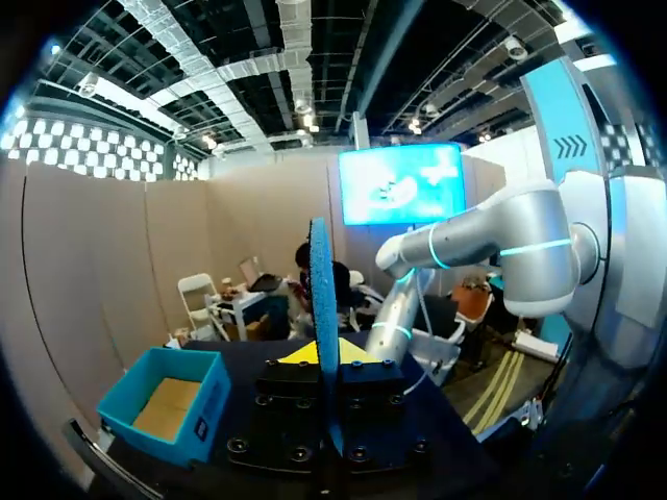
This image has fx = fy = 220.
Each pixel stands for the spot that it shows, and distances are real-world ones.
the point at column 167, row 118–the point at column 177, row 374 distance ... 6207 millimeters
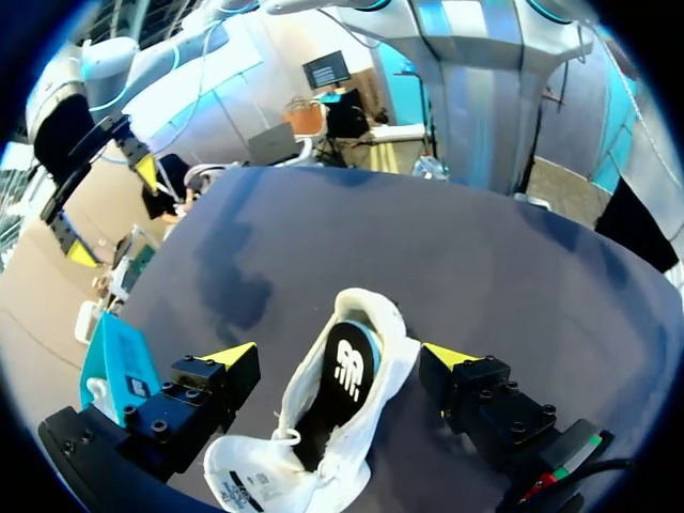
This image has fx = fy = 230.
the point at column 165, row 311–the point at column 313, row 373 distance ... 483 millimeters
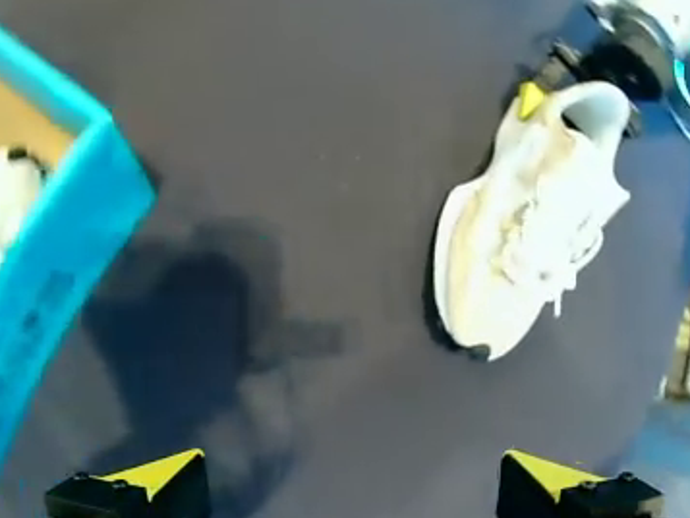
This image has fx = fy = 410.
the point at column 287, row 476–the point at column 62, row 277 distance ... 228 millimeters
